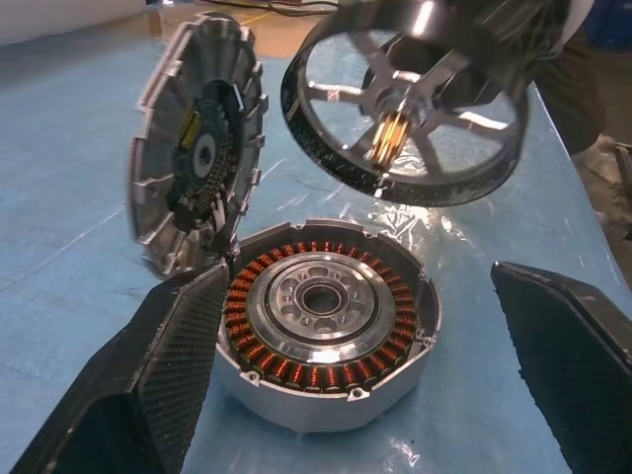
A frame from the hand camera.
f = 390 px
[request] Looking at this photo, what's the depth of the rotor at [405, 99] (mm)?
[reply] 133 mm
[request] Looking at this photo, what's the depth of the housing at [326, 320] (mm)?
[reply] 150 mm
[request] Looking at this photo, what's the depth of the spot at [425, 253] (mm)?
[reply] 228 mm
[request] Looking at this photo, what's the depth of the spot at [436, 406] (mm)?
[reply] 154 mm
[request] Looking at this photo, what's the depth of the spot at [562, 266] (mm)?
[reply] 226 mm
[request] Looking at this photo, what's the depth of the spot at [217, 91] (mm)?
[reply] 134 mm
